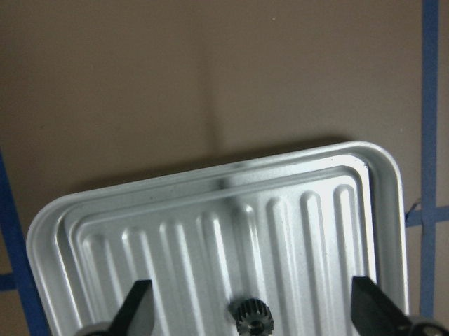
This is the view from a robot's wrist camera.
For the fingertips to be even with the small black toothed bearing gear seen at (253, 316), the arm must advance two centimetres.
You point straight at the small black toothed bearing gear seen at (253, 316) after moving zero centimetres to the right and three centimetres down.
